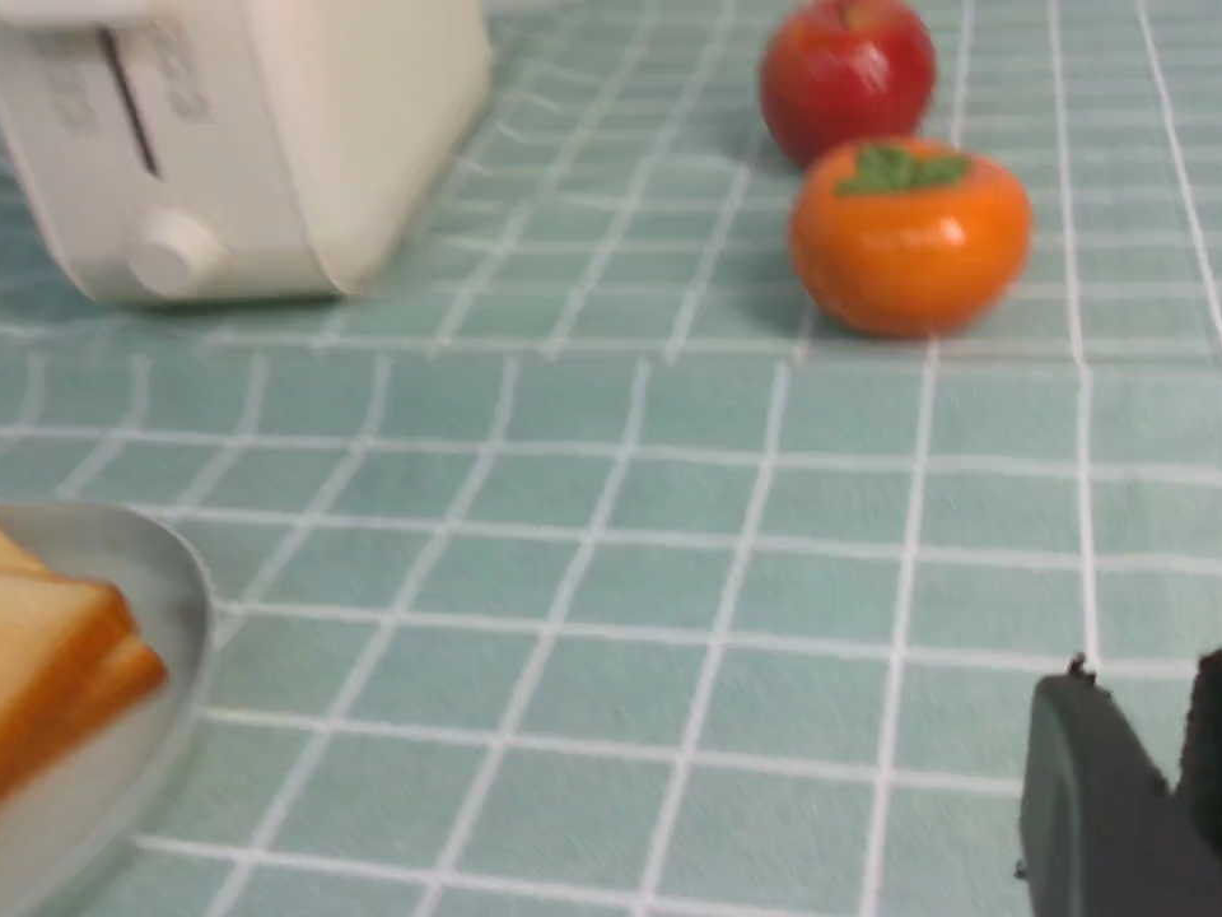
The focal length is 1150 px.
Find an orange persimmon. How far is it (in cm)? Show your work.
Position in the image: (912, 218)
Opposite edges: (789, 237), (1030, 237)
Size in the image = 1030 - 789 = 241 px
Physical size ≈ 8.2 cm
Distance = focal length × physical size / size in the image = 1150 × 8.2 / 241 = 39.1 cm
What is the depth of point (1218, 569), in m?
0.32
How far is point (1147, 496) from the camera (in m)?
0.34
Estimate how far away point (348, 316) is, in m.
0.48
